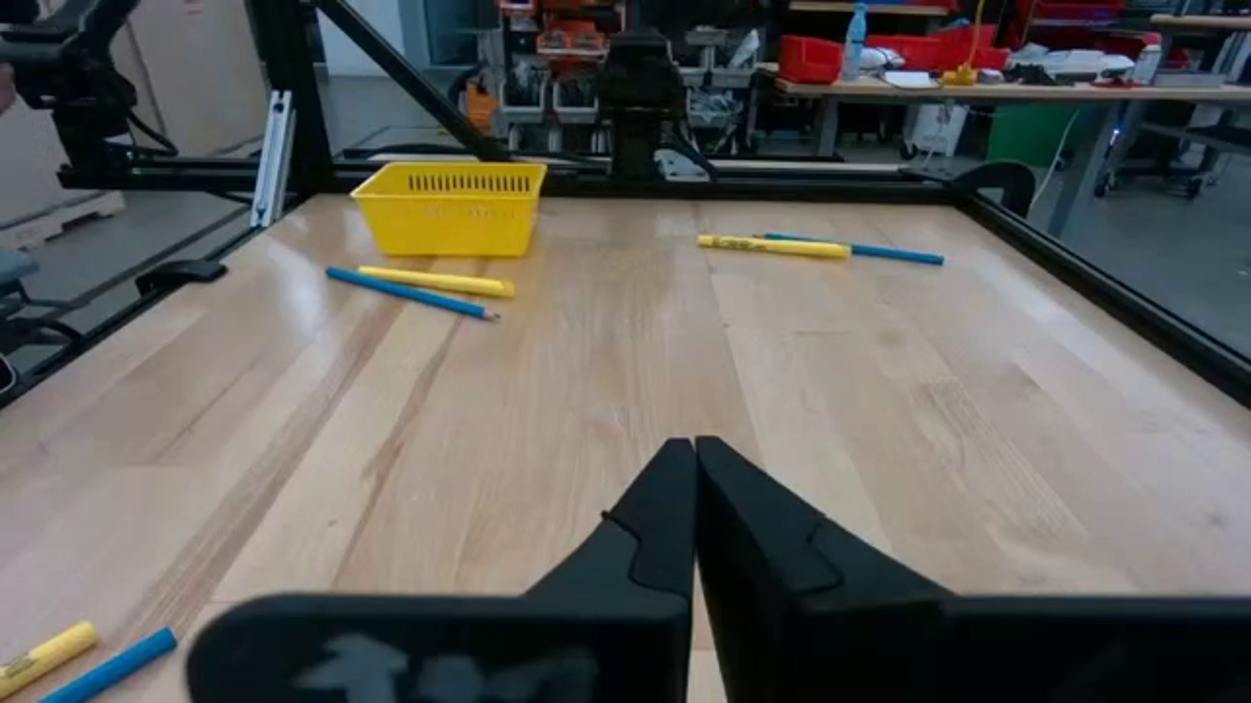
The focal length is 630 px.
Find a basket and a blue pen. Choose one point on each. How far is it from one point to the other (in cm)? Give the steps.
Basket: pixel (444, 207), depth ≈ 51.7 cm
Blue pen: pixel (348, 276), depth ≈ 49.8 cm
Offset in the image plane ≈ 9.2 cm
Depth offset = 51.7 − 49.8 = 1.9 cm
Distance = √(offset in the image plane² + depth offset²) = √(9.2² + 1.9²) = 9.4 cm
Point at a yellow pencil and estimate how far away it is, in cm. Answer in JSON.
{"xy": [483, 286], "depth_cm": 48.0}
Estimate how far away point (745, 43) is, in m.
2.11
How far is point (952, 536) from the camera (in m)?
0.28
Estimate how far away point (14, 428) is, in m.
0.33
